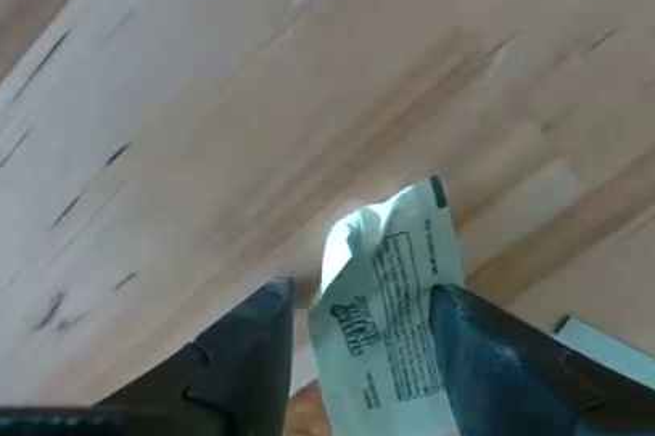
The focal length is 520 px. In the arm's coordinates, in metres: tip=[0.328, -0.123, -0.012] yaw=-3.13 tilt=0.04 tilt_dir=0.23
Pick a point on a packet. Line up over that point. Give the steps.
Packet: pixel (427, 267)
Spot straight below the gripper: (373, 309)
Gap right in the picture ≈ 0.009 m
Gap up in the picture ≈ 0.012 m
Picture right, in the arm's axes = (cos(yaw), sin(yaw)) = (cos(-3.13), sin(-3.13)) = (-1.000, -0.012)
Picture up, in the arm's axes = (-sin(yaw), cos(yaw)) = (0.012, -1.000)
Move = gap right * picture right + gap up * picture up = 0.009 * (-1.000, -0.012) + 0.012 * (0.012, -1.000) = (-0.009, -0.012) m
New position = tip + move = (0.328, -0.123) + (-0.009, -0.012) = (0.319, -0.135) m
Length of the move = sqrt((-0.009)^2 + (-0.012)^2) = 0.015 m
Already lined up (within 0.02 m)? 0.015 < 0.02, so yes
